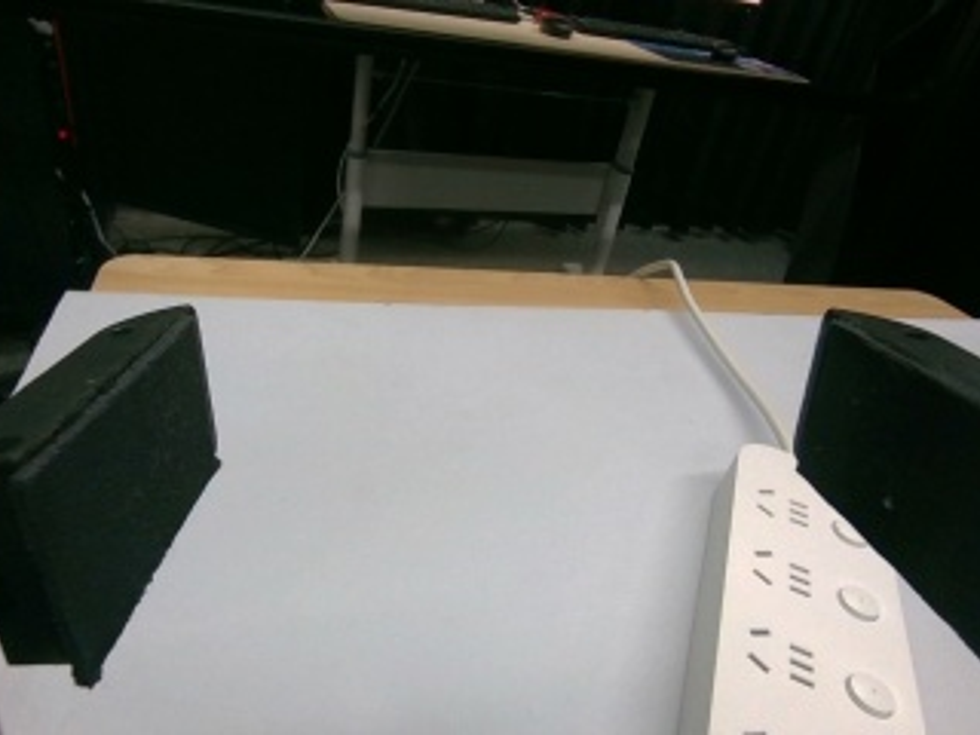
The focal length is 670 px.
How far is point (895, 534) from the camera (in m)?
0.083
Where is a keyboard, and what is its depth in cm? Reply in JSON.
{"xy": [721, 53], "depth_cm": 147.7}
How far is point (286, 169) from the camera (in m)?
1.849
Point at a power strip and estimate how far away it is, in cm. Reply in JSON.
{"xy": [800, 653], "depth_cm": 23.5}
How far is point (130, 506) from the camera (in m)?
0.076
